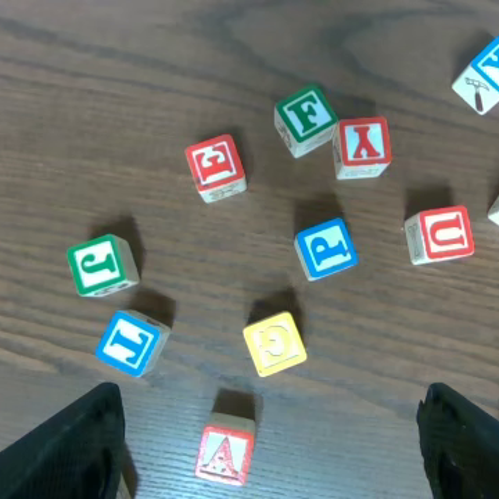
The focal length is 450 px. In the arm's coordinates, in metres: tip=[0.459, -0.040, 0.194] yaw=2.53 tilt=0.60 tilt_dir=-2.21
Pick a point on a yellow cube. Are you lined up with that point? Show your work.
Yellow cube: at (272, 337)
Where the gripper would land if lowered straight down: (259, 349)
Error right in the image ≈ 0.007 m
Error up in the image ≈ 0.007 m
Image right, in the arm's axes = (cos(yaw), sin(yaw)) = (cos(2.53), sin(2.53)) = (-0.819, 0.574)
Image up, in the arm's axes = (-sin(yaw), cos(yaw)) = (-0.574, -0.819)
Move = error right × image right + error up × image up = 0.007 × (-0.819, 0.574) + 0.007 × (-0.574, -0.819) = (-0.010, -0.002) m
Target = tip + move = (0.459, -0.040) + (-0.010, -0.002) = (0.449, -0.042) m
Distance to move = √((-0.010)² + (-0.002)²) = 0.010 m
Lined up (within 0.02 m)? 0.010 < 0.02, so yes
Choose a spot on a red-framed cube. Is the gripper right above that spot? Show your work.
Red-framed cube: at (214, 158)
Where the gripper would land if lowered straight down: (259, 349)
Error right in the image ≈ -0.030 m
Error up in the image ≈ 0.114 m
Image right, in the arm's axes = (cos(yaw), sin(yaw)) = (cos(2.53), sin(2.53)) = (-0.819, 0.574)
Image up, in the arm's axes = (-sin(yaw), cos(yaw)) = (-0.574, -0.819)
Move = error right × image right + error up × image up = -0.030 × (-0.819, 0.574) + 0.114 × (-0.574, -0.819) = (-0.041, -0.111) m
Target = tip + move = (0.459, -0.040) + (-0.041, -0.111) = (0.418, -0.151) m
Distance to move = √((-0.041)² + (-0.111)²) = 0.118 m
Lined up (within 0.02 m)? 0.118 ≥ 0.02, so no
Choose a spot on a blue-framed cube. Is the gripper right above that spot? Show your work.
Blue-framed cube: at (325, 244)
Where the gripper would land if lowered straight down: (259, 349)
Error right in the image ≈ 0.038 m
Error up in the image ≈ 0.062 m
Image right, in the arm's axes = (cos(yaw), sin(yaw)) = (cos(2.53), sin(2.53)) = (-0.819, 0.574)
Image up, in the arm's axes = (-sin(yaw), cos(yaw)) = (-0.574, -0.819)
Move = error right × image right + error up × image up = 0.038 × (-0.819, 0.574) + 0.062 × (-0.574, -0.819) = (-0.067, -0.029) m
Target = tip + move = (0.459, -0.040) + (-0.067, -0.029) = (0.392, -0.069) m
Distance to move = √((-0.067)² + (-0.029)²) = 0.073 m
Lined up (within 0.02 m)? 0.073 ≥ 0.02, so no
